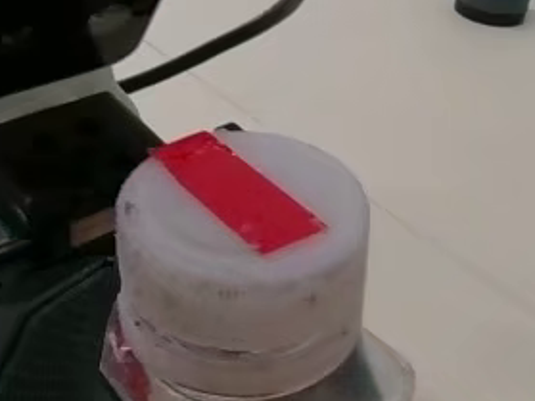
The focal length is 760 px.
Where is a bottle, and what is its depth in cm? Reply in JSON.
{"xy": [242, 357], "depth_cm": 10.9}
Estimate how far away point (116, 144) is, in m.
0.171
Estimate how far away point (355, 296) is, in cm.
11.7
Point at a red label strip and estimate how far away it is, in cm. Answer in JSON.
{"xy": [246, 200], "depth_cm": 11.9}
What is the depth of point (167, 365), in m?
0.114
